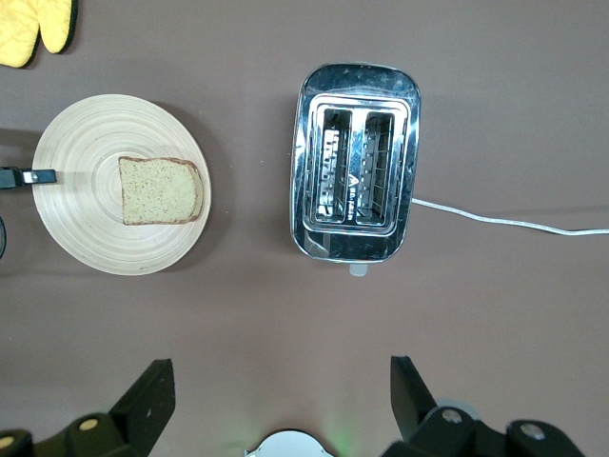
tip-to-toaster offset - Right by 77 mm, up by 109 mm, forward by 311 mm.
